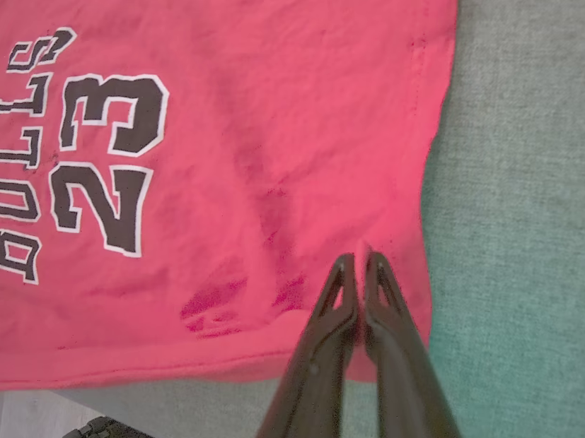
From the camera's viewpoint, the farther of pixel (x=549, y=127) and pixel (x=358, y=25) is pixel (x=358, y=25).
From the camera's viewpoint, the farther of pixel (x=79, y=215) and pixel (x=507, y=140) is pixel (x=79, y=215).
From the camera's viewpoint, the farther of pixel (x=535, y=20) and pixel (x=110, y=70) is pixel (x=110, y=70).
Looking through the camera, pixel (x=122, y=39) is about 191 millimetres away.
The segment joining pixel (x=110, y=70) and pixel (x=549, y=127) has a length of 205 millimetres.
